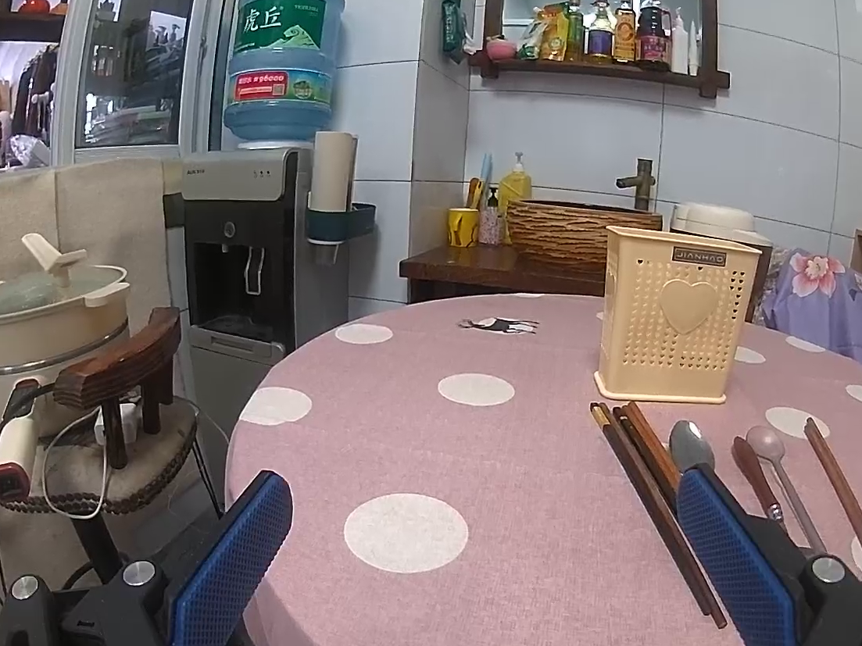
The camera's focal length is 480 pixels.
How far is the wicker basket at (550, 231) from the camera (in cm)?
105.8
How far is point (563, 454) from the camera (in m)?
0.344
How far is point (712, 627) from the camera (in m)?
0.185
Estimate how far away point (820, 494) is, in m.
0.281
